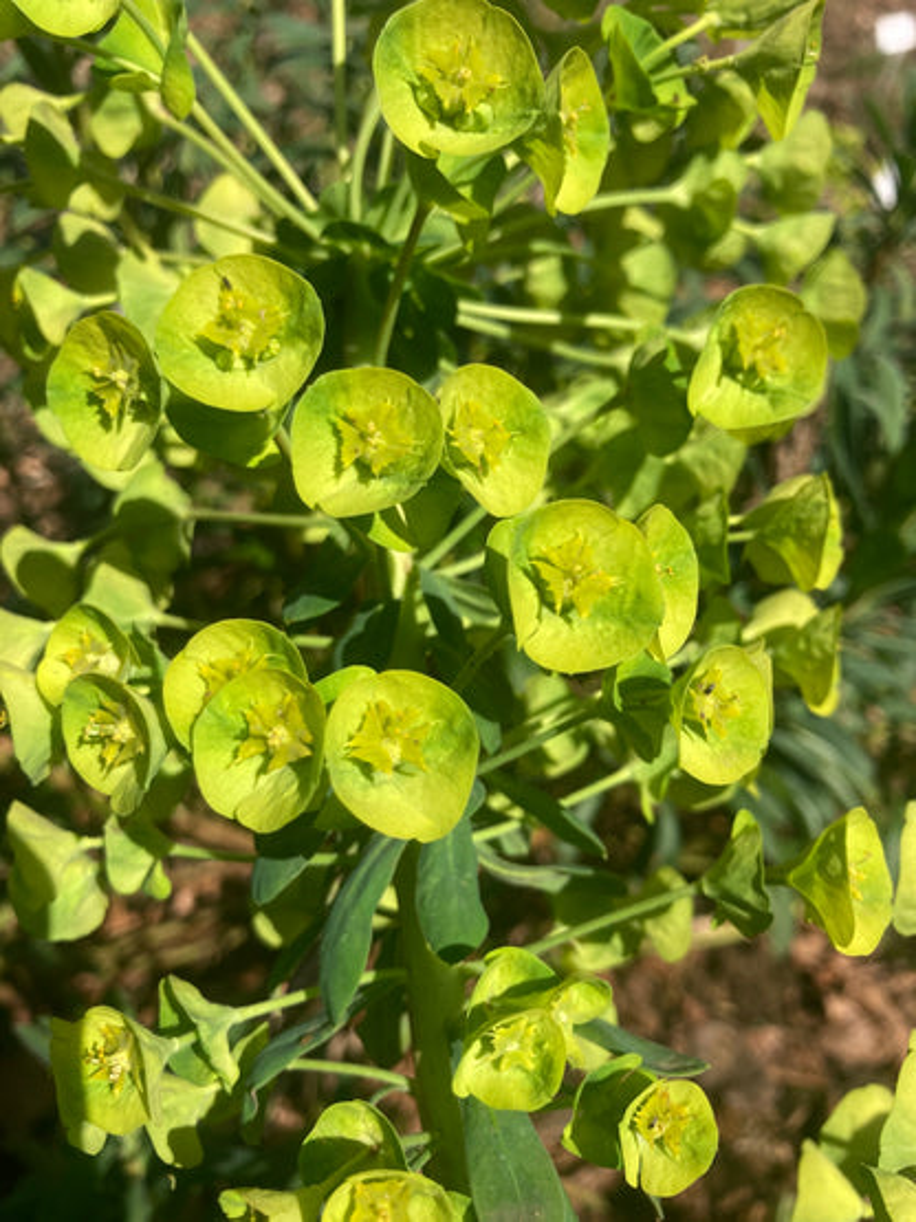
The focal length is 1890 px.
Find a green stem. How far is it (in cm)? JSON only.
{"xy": [434, 1033], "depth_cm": 28.7}
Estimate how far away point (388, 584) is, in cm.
29.5
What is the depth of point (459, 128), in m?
0.253
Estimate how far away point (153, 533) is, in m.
0.311
